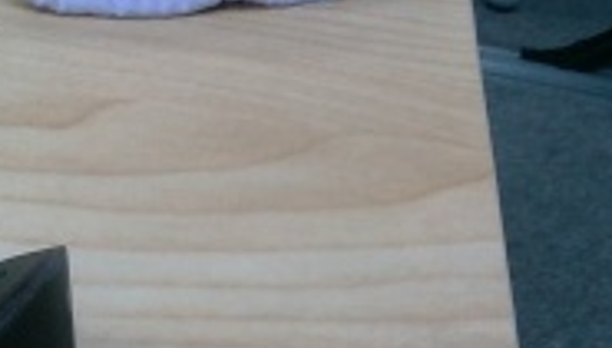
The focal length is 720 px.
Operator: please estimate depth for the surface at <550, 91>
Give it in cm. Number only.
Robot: 126.8
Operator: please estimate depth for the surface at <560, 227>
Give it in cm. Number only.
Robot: 104.2
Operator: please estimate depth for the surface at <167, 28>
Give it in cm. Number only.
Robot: 19.9
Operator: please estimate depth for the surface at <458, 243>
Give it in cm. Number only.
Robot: 15.6
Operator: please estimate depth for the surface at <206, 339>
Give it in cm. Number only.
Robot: 13.0
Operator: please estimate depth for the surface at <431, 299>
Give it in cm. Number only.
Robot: 14.4
